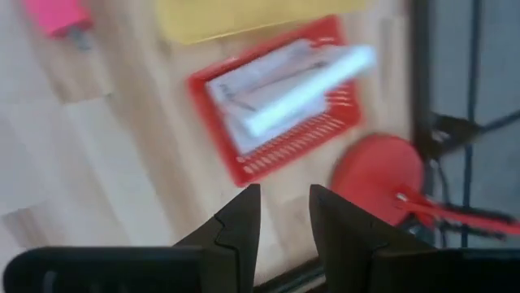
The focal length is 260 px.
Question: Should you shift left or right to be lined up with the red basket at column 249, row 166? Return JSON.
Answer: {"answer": "left"}

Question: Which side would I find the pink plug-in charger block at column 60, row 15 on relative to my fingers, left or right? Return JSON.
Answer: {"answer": "left"}

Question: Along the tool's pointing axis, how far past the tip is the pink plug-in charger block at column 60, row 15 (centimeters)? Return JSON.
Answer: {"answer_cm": 12.0}

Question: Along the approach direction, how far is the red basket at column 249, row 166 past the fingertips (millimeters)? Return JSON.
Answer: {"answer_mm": 156}

